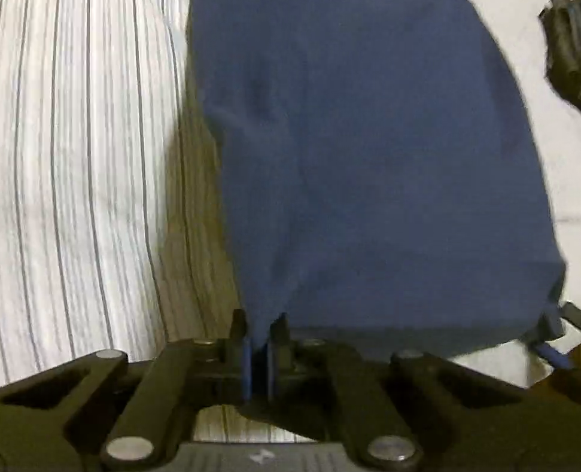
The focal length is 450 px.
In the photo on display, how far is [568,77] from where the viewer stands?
2.240 ft

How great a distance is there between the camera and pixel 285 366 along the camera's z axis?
0.10 metres

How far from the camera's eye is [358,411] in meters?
0.08

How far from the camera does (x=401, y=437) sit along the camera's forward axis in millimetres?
69

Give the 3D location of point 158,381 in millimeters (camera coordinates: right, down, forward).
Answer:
(-26, 29, 87)

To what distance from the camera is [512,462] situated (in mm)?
60

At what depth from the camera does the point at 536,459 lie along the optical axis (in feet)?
0.20

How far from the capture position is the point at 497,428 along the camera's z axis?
69mm

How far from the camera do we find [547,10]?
754 mm

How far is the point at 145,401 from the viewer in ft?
0.26
